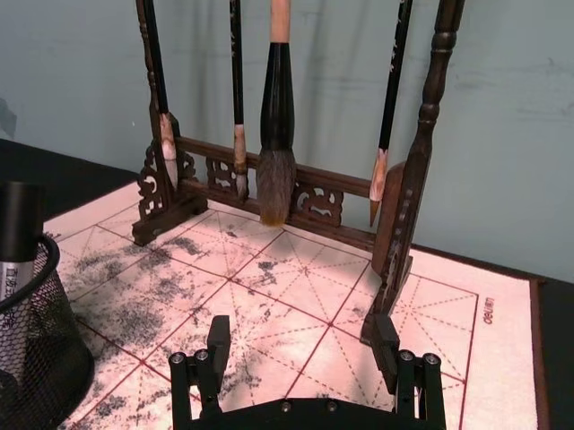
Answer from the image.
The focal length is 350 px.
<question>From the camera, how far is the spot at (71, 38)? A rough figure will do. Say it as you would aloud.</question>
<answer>fifty centimetres</answer>
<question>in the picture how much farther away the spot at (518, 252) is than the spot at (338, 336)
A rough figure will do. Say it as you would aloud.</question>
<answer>seven centimetres</answer>
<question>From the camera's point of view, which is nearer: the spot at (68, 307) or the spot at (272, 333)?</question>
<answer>the spot at (68, 307)</answer>
